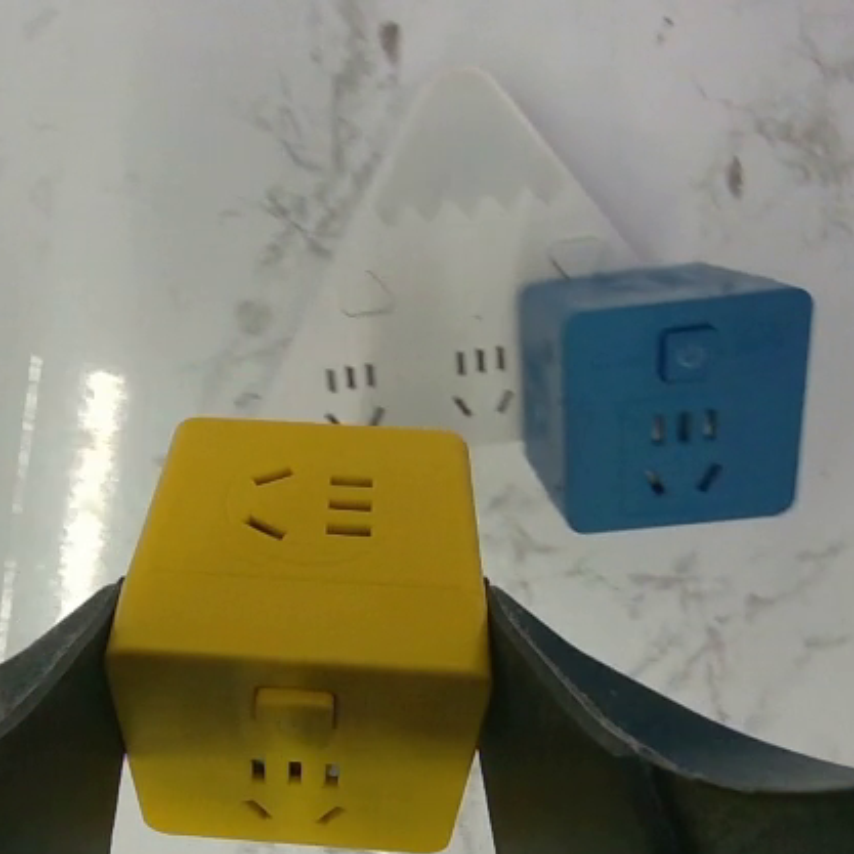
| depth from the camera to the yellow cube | 12.0 centimetres. |
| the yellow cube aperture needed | 5.7 centimetres. |
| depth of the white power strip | 24.1 centimetres. |
